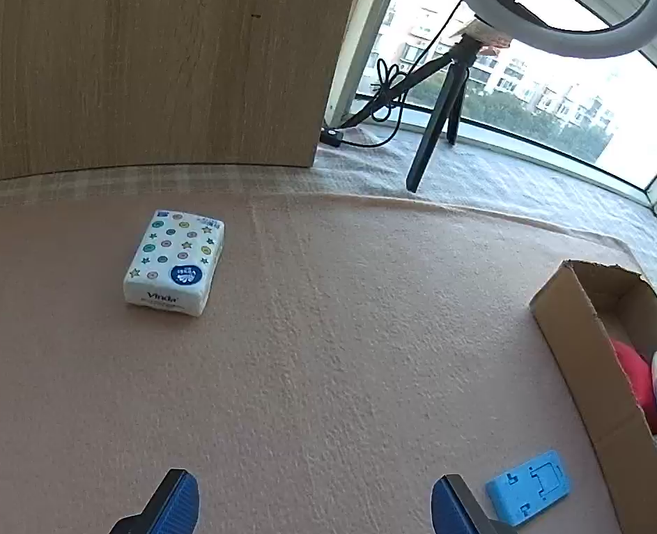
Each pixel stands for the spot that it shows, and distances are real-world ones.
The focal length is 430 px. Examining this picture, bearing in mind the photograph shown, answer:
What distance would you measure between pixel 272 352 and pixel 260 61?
274 millimetres

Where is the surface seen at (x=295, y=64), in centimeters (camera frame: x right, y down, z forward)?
(-3.1, -20.3, 39.1)

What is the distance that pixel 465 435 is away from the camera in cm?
28.9

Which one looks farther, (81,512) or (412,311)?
(412,311)

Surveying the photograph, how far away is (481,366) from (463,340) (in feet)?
0.091

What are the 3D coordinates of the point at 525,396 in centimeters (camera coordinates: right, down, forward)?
(17.4, 10.5, 33.3)

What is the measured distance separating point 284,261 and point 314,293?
4.0 cm

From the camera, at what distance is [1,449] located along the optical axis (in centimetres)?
18.7

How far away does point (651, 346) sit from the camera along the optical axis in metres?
0.411

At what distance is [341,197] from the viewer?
44.6cm

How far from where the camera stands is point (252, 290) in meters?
0.328

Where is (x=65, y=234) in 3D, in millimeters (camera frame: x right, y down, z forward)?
(-223, -39, 319)

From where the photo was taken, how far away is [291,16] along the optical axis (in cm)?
35.4

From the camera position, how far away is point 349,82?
53.0 centimetres

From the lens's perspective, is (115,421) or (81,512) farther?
(115,421)

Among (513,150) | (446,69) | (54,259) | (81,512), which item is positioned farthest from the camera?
(513,150)

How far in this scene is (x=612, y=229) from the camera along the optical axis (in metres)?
0.693

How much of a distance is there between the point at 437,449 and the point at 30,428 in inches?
10.84

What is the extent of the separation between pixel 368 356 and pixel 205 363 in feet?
0.395

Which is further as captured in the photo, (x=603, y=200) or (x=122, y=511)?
(x=603, y=200)

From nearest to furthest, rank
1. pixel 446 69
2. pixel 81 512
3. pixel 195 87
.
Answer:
pixel 81 512 < pixel 195 87 < pixel 446 69

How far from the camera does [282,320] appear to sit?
31.6 centimetres

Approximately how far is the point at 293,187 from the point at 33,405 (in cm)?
32.0
